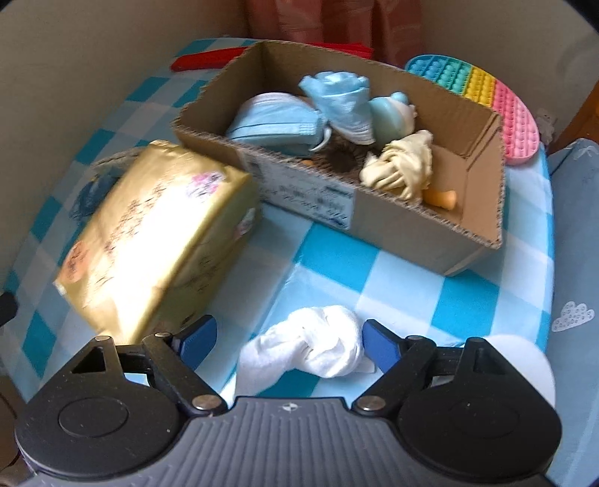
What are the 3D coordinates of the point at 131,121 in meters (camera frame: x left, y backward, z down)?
(0.200, -0.281, -0.172)

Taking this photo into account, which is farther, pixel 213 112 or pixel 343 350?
pixel 213 112

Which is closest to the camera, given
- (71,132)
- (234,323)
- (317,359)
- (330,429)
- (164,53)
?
(330,429)

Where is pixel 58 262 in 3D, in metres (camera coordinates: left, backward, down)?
(0.243, -0.220, 0.005)

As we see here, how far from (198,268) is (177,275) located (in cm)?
1.7

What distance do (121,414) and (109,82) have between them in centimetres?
40.9

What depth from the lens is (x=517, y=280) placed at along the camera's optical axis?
0.181 metres

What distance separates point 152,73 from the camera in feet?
1.051

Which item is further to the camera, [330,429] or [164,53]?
[164,53]

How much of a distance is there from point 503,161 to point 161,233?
0.227 meters

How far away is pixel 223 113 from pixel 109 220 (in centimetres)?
12.7

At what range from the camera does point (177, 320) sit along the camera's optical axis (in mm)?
158

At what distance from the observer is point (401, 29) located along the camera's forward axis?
1.752 ft

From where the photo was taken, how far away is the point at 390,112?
0.187 metres

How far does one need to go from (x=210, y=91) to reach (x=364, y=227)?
0.155 m

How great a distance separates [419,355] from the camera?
0.255 feet

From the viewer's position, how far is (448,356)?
0.249 feet

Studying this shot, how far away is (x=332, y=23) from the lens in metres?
0.367

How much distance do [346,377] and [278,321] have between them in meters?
0.060

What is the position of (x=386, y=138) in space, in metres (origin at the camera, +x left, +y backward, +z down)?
(-0.075, -0.194, -0.092)

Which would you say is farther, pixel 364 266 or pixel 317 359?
pixel 364 266

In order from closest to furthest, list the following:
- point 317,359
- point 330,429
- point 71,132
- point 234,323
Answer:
point 330,429 < point 317,359 < point 234,323 < point 71,132

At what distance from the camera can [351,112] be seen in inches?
6.32
